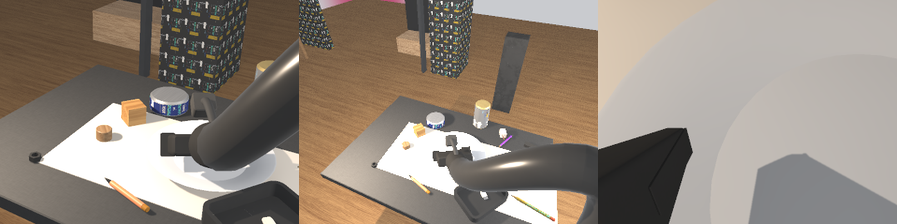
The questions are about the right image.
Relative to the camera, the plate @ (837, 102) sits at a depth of 126mm.
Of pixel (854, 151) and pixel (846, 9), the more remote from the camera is pixel (846, 9).
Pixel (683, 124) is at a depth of 128mm.
